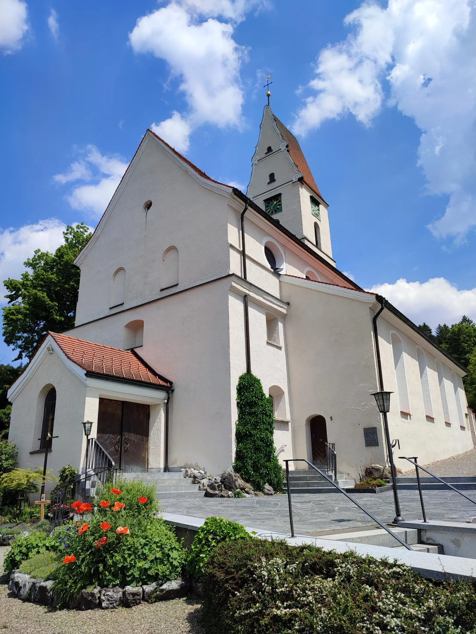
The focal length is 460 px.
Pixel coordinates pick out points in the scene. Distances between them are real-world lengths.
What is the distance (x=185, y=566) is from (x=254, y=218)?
554 inches

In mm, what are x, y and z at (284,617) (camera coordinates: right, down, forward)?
(357, 2309, 3564)

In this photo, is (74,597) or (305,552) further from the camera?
(74,597)

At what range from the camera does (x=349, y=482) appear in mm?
14906

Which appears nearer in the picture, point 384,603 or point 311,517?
point 384,603

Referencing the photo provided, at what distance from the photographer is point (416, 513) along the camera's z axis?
827cm

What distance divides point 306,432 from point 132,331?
8.06 m

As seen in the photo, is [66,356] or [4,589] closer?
[4,589]

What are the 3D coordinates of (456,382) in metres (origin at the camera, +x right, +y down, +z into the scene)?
(13.90, 4.15, 29.58)

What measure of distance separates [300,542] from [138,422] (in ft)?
35.1

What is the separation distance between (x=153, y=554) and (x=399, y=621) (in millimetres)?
3364

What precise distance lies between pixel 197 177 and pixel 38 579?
580 inches

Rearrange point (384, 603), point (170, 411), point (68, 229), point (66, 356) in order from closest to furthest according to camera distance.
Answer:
point (384, 603) → point (66, 356) → point (170, 411) → point (68, 229)

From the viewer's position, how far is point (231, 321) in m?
15.4

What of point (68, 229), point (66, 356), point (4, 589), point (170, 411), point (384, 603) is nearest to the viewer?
point (384, 603)

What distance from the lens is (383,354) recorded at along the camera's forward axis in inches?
666

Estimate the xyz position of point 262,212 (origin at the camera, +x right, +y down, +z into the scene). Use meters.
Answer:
(0.95, -4.08, 18.05)

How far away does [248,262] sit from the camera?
17.1 m

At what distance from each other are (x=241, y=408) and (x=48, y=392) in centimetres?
594

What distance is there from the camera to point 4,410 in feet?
77.5

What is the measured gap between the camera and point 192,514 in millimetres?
8258

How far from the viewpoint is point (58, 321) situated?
83.7 ft

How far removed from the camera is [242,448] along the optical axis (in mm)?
14102
